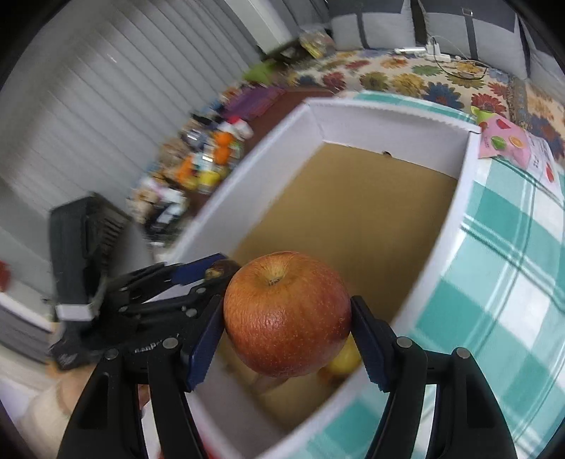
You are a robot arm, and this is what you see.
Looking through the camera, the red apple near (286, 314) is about 8.4 centimetres away.
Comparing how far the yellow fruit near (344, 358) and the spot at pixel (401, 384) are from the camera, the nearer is the spot at pixel (401, 384).
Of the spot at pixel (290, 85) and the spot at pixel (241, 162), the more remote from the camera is the spot at pixel (290, 85).
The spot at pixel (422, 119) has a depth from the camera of 21.3 centimetres.
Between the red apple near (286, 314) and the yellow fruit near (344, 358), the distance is 12.7 centimetres.
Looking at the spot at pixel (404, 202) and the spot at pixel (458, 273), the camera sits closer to the spot at pixel (458, 273).
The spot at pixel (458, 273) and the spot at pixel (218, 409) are 33.0 centimetres apart.
